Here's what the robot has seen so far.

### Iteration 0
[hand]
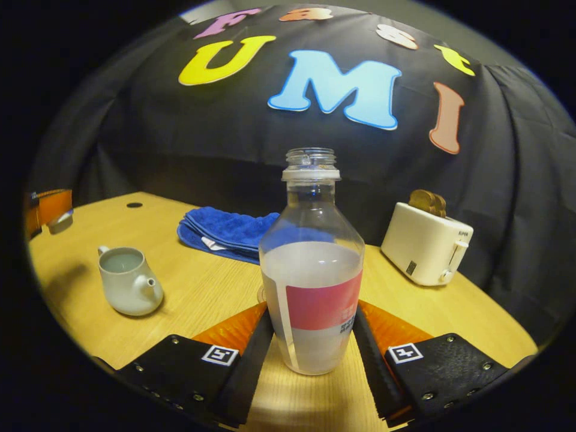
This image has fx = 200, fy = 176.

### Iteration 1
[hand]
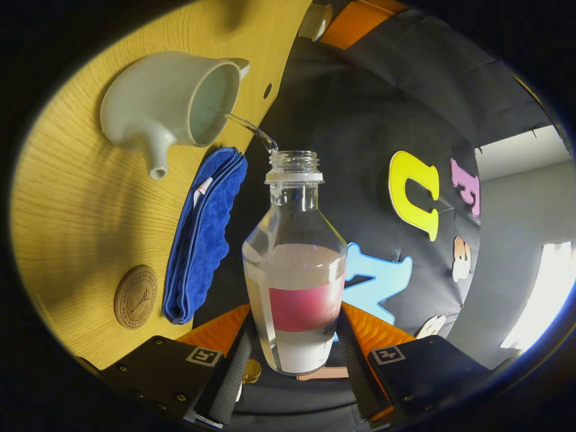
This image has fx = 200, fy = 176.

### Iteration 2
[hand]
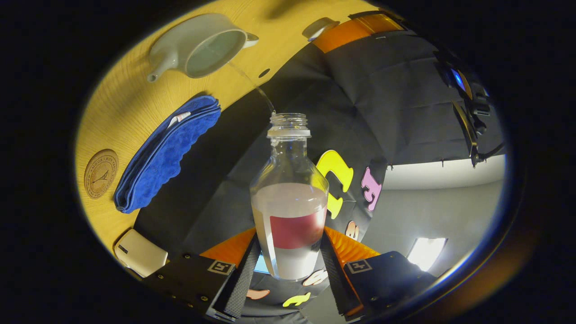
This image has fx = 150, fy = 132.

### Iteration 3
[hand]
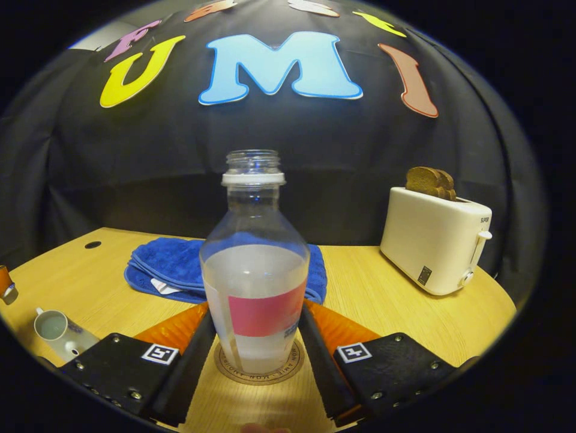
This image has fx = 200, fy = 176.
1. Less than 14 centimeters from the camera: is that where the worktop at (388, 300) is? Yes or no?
No.
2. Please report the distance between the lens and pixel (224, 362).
Roughly 12.4 centimeters.
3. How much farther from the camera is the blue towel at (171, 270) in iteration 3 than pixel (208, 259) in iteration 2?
18.7 centimeters.
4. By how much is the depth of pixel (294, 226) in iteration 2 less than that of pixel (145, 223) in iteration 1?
7.3 centimeters.
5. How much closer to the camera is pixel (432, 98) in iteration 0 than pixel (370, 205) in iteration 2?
62.2 centimeters.
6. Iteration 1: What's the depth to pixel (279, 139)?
Roughly 56.1 centimeters.
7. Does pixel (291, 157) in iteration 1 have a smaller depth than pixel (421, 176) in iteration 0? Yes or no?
Yes.
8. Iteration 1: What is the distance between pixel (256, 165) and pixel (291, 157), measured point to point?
Roughly 46.3 centimeters.
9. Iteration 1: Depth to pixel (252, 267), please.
Roughly 9.2 centimeters.
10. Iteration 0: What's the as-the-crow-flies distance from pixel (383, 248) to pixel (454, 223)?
Roughly 22.4 centimeters.
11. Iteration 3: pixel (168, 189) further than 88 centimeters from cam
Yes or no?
No.
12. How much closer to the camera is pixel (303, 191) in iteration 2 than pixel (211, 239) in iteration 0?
27.2 centimeters.
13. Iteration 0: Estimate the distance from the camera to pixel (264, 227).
Roughly 42.0 centimeters.
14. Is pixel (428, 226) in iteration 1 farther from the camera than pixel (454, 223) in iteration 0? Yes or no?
Yes.
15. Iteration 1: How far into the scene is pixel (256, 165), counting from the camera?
Roughly 53.2 centimeters.
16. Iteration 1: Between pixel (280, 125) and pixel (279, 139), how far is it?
Roughly 6.7 centimeters.
